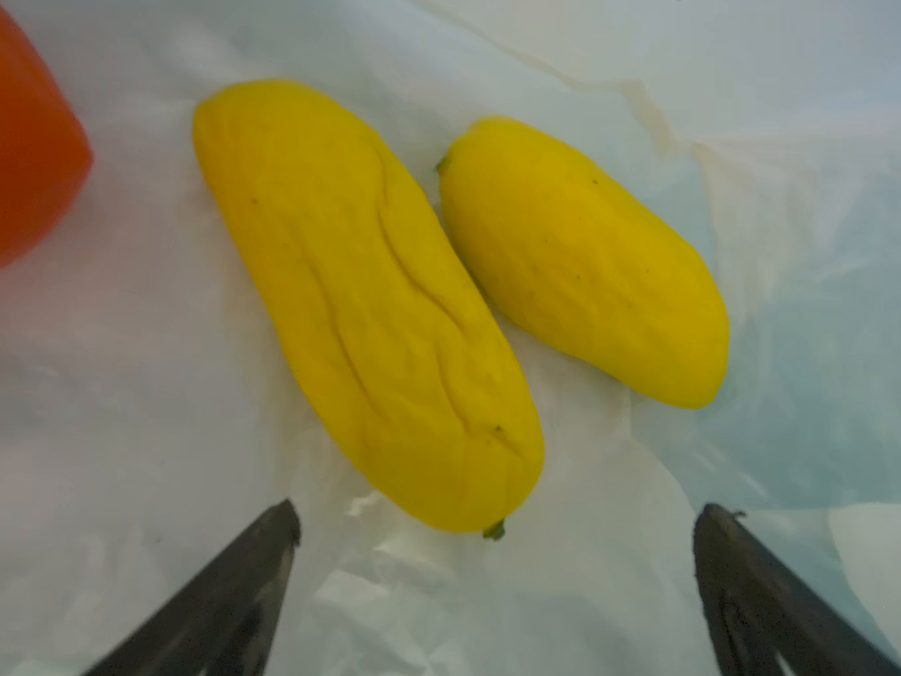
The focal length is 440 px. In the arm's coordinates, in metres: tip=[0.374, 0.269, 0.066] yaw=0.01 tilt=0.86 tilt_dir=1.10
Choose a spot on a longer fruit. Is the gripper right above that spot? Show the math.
Longer fruit: pixel (365, 302)
Going straight down, the gripper lands at: (455, 510)
Error right in the image ≈ -0.026 m
Error up in the image ≈ 0.045 m
Image right, in the arm's axes = (cos(yaw), sin(yaw)) = (cos(0.01), sin(0.01)) = (1.000, 0.010)
Image up, in the arm's axes = (-sin(yaw), cos(yaw)) = (-0.010, 1.000)
Move = error right × image right + error up × image up = -0.026 × (1.000, 0.010) + 0.045 × (-0.010, 1.000) = (-0.026, 0.045) m
Target = tip + move = (0.374, 0.269) + (-0.026, 0.045) = (0.348, 0.314) m
Length of the move = √((-0.026)² + 0.045²) = 0.052 m
Lined up (within 0.02 m)? 0.052 ≥ 0.02, so no
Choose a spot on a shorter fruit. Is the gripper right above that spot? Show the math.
Shorter fruit: pixel (580, 259)
Going straight down, the gripper lands at: (455, 510)
Error right in the image ≈ 0.033 m
Error up in the image ≈ 0.062 m
Image right, in the arm's axes = (cos(yaw), sin(yaw)) = (cos(0.01), sin(0.01)) = (1.000, 0.010)
Image up, in the arm's axes = (-sin(yaw), cos(yaw)) = (-0.010, 1.000)
Move = error right × image right + error up × image up = 0.033 × (1.000, 0.010) + 0.062 × (-0.010, 1.000) = (0.032, 0.062) m
Target = tip + move = (0.374, 0.269) + (0.032, 0.062) = (0.406, 0.331) m
Length of the move = √(0.032² + 0.062²) = 0.070 m
Lined up (within 0.02 m)? 0.070 ≥ 0.02, so no
